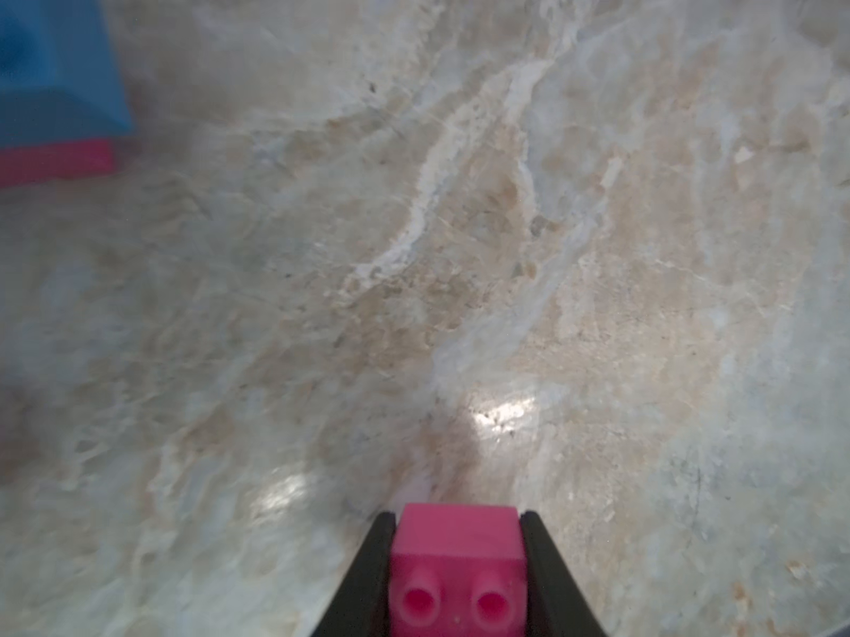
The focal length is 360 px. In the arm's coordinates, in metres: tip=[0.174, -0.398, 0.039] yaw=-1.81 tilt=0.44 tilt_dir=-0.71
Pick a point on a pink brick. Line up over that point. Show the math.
Pink brick: at (459, 569)
Spot straight below the gripper: (457, 526)
Error right in the image ≈ -0.003 m
Error up in the image ≈ 0.002 m
Image right, in the arm's axes = (cos(yaw), sin(yaw)) = (cos(-1.81), sin(-1.81)) = (-0.237, -0.972)
Image up, in the arm's axes = (-sin(yaw), cos(yaw)) = (0.972, -0.237)
Move = error right · image right + error up · image up = -0.003 · (-0.237, -0.972) + 0.002 · (0.972, -0.237) = (0.003, 0.002) m
Goal = tip + move = (0.174, -0.398) + (0.003, 0.002) = (0.177, -0.396) m
Length of the move = √(0.003² + 0.002²) = 0.004 m
Already lined up (within 0.02 m)? 0.004 < 0.02, so yes
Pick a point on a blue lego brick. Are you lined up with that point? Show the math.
Blue lego brick: at (37, 83)
Spot straight below the gripper: (457, 526)
Error right in the image ≈ -0.073 m
Error up in the image ≈ 0.091 m
Image right, in the arm's axes = (cos(yaw), sin(yaw)) = (cos(-1.81), sin(-1.81)) = (-0.237, -0.972)
Image up, in the arm's axes = (-sin(yaw), cos(yaw)) = (0.972, -0.237)
Move = error right · image right + error up · image up = -0.073 · (-0.237, -0.972) + 0.091 · (0.972, -0.237) = (0.106, 0.049) m
Goal = tip + move = (0.174, -0.398) + (0.106, 0.049) = (0.280, -0.349) m
Length of the move = √(0.106² + 0.049²) = 0.117 m
Lined up (within 0.02 m)? 0.117 ≥ 0.02, so no
